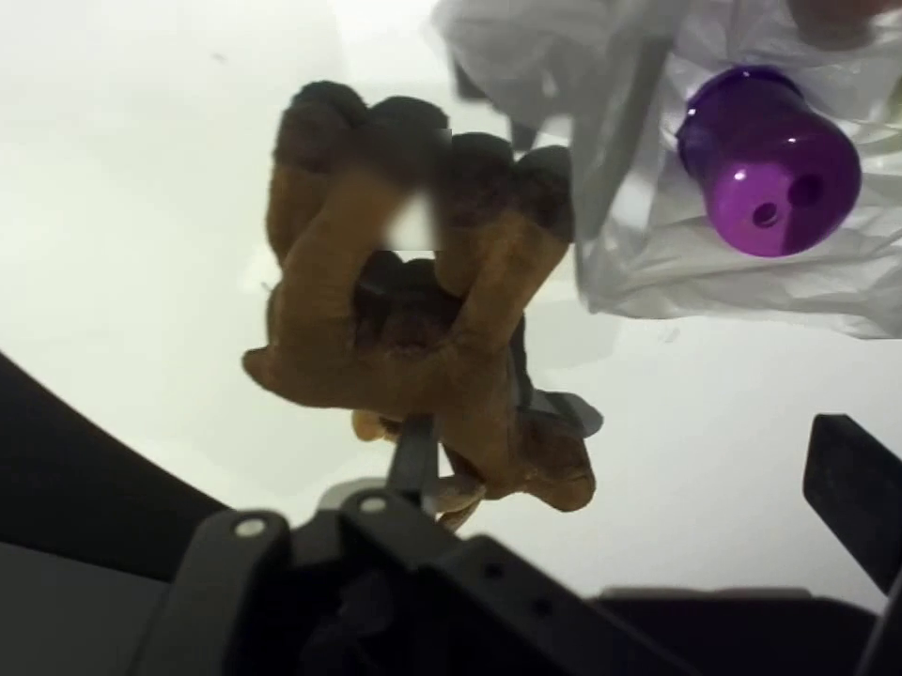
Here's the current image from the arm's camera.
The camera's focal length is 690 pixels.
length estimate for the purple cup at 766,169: 6.7 centimetres
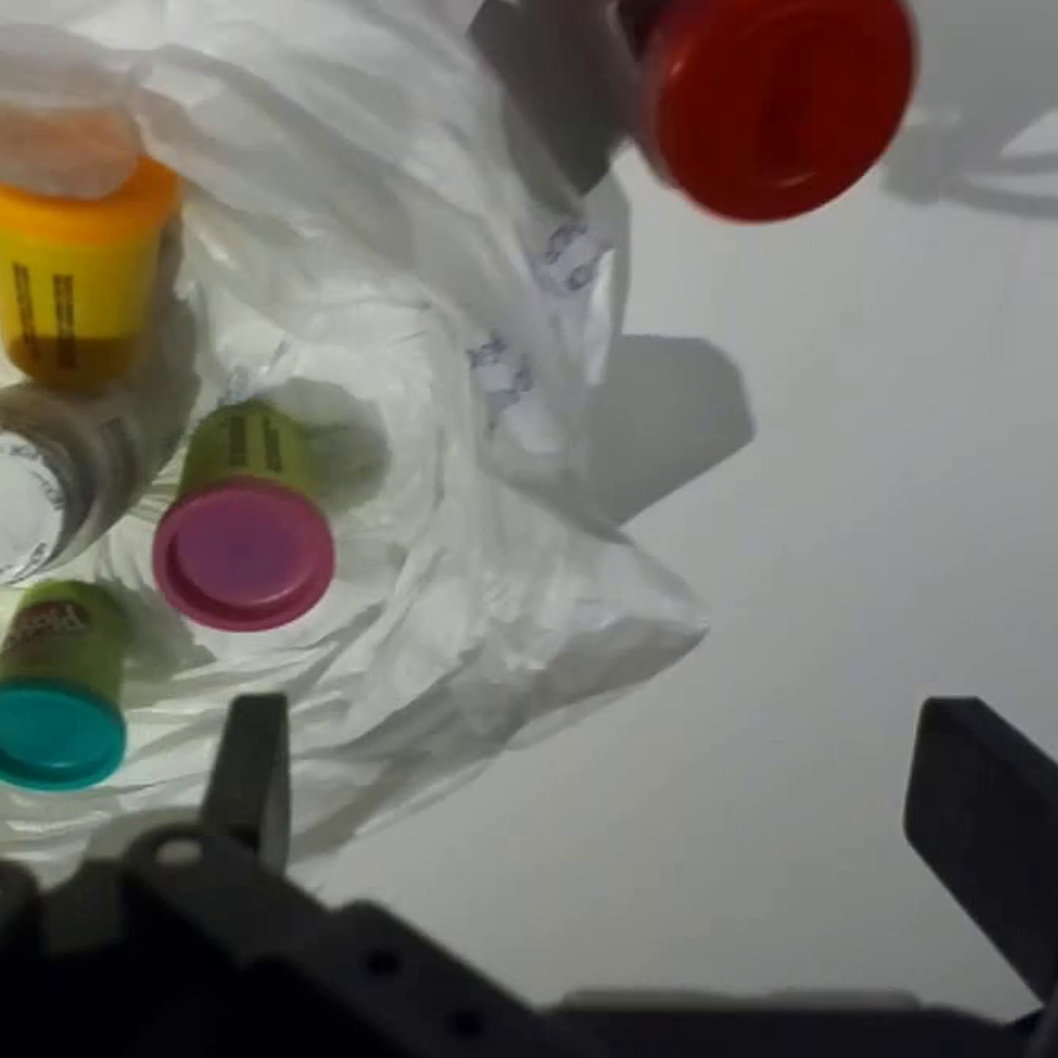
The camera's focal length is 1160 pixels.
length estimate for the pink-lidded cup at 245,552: 6.5 centimetres
